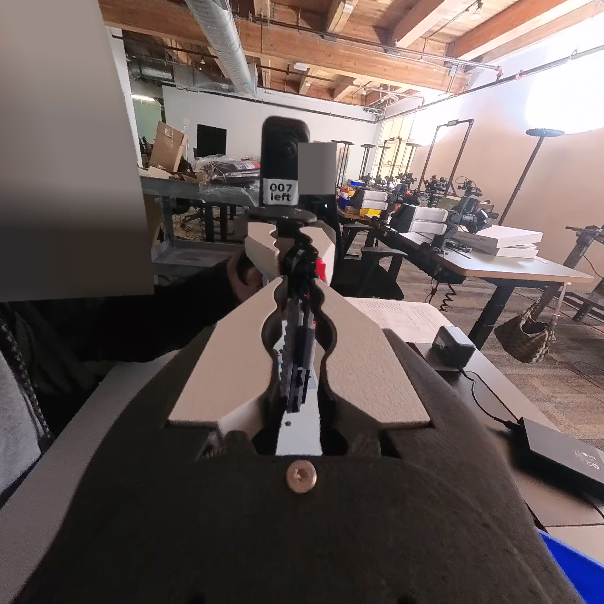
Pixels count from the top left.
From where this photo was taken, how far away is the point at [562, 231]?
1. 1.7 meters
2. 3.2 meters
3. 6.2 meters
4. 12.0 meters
2
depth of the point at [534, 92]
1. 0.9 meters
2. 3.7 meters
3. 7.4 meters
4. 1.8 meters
2
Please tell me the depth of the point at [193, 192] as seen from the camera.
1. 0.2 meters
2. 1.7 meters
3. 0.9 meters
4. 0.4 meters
2
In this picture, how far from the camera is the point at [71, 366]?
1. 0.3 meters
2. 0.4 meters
2
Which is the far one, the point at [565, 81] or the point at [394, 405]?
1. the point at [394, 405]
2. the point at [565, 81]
2
